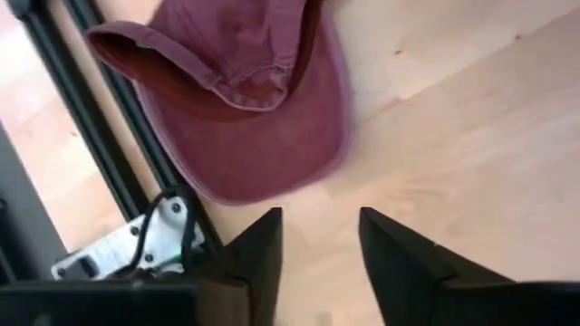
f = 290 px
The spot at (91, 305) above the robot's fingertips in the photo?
No
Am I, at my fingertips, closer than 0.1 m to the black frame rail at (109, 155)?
No
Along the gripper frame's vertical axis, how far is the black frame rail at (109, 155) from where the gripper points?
Down 0.032 m
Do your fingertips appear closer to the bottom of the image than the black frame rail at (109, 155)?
Yes
